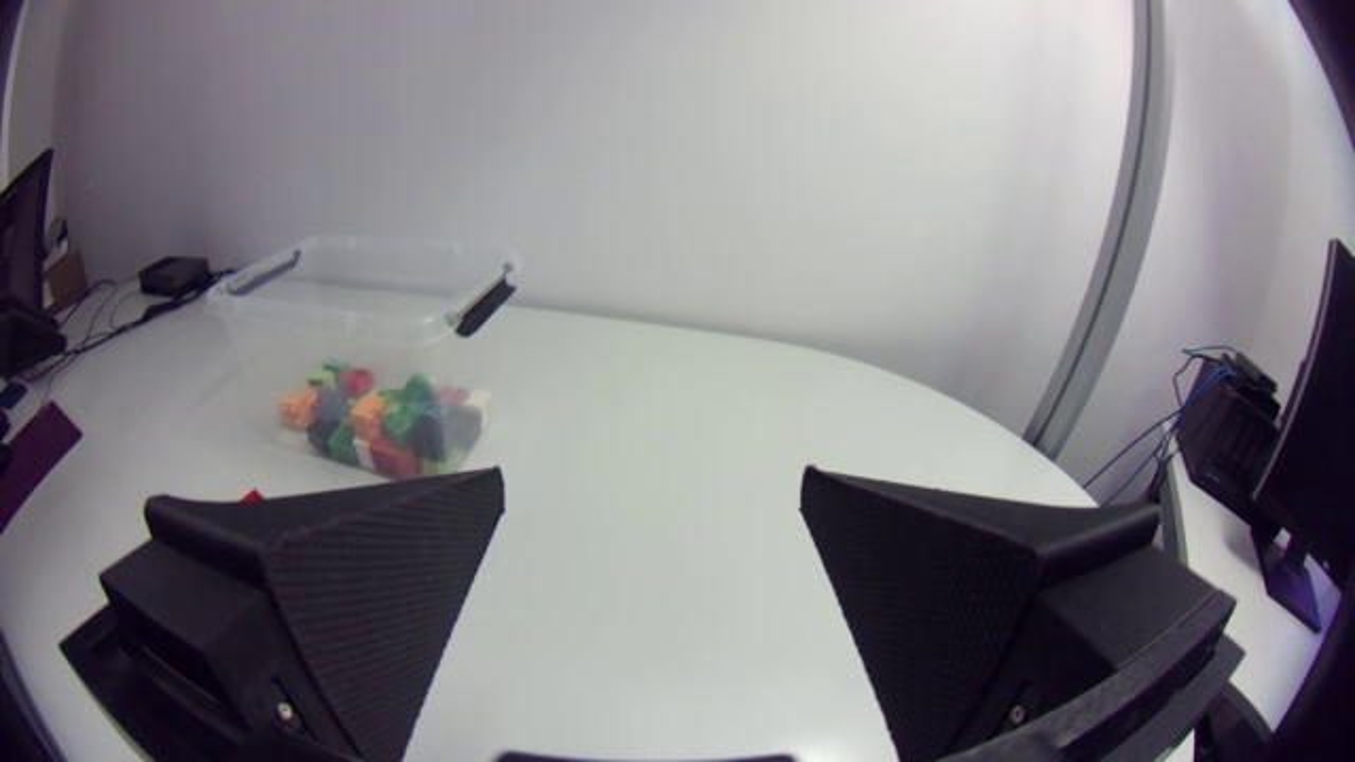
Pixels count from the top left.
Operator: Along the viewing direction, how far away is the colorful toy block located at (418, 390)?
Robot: 33.0 cm
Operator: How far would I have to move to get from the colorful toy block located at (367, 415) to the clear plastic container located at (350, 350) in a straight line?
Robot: 7.1 cm
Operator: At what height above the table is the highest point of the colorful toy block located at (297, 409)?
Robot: 7.6 cm
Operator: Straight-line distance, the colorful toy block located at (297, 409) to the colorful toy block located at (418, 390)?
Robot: 17.3 cm
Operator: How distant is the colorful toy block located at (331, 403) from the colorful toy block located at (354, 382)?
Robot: 5.3 cm
